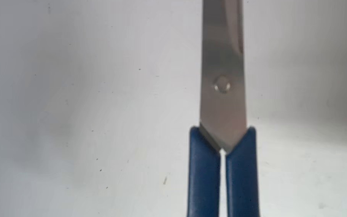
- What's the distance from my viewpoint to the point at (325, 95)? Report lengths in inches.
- 5.8 in
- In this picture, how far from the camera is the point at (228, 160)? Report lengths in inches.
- 3.2 in
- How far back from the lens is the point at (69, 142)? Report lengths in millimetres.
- 320 mm
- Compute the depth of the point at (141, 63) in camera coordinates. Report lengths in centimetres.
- 24.8 cm
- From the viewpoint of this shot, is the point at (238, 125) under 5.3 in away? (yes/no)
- yes
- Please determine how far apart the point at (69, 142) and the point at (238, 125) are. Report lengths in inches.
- 10.8 in
